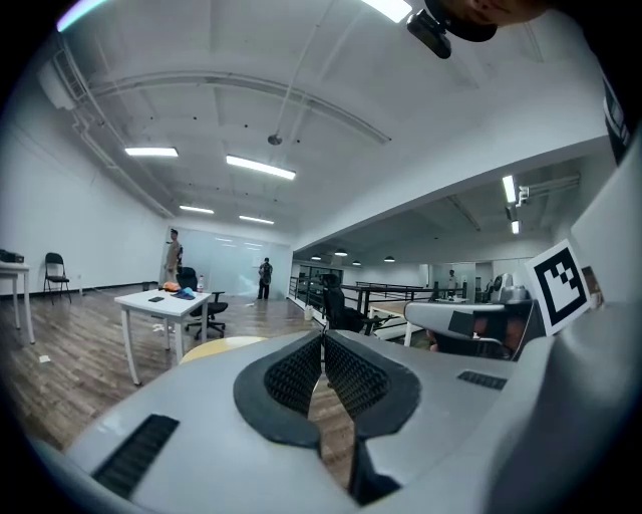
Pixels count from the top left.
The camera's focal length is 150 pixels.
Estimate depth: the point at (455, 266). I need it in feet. Roughly 18.2 feet.
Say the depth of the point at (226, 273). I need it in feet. Roughly 17.4 feet.
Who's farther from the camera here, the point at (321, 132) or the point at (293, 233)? The point at (293, 233).
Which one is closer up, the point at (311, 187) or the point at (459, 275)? The point at (311, 187).
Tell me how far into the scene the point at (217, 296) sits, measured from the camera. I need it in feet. Roughly 7.8 feet.
